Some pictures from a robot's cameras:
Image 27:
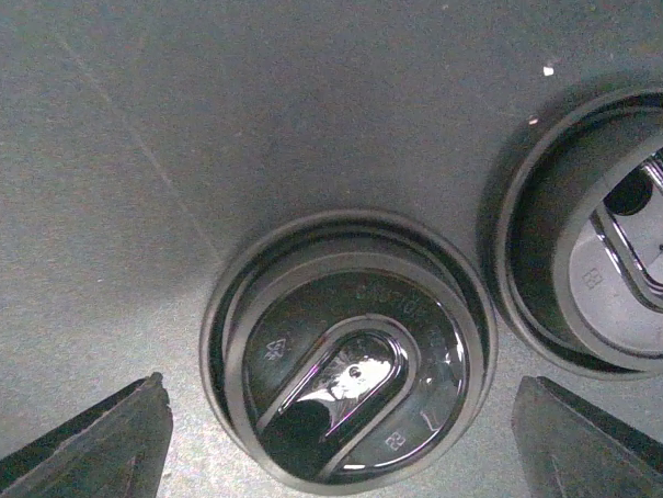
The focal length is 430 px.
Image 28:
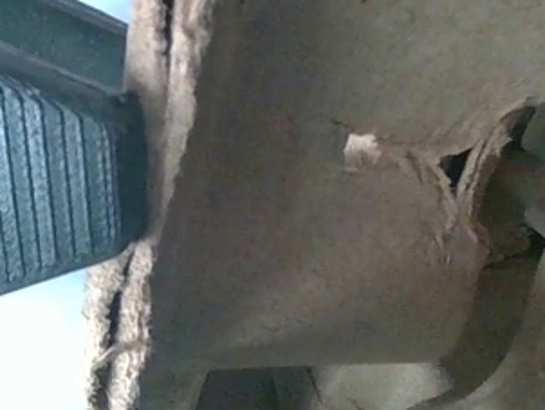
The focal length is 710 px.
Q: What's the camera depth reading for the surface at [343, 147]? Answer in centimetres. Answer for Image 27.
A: 12.3 centimeters
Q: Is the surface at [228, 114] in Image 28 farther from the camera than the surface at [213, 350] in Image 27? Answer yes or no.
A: No
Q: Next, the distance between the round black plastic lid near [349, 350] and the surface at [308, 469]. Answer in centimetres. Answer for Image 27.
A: 3.4 centimeters
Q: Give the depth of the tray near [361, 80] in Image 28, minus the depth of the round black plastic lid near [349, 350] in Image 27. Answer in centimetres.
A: -2.7 centimeters
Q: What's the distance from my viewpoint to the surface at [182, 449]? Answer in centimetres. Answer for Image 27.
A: 13.8 centimeters
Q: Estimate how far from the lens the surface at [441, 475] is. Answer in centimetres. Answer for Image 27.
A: 14.6 centimeters
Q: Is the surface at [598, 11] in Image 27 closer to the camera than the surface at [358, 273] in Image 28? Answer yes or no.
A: No
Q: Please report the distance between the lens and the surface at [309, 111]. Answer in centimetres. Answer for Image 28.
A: 8.5 centimeters
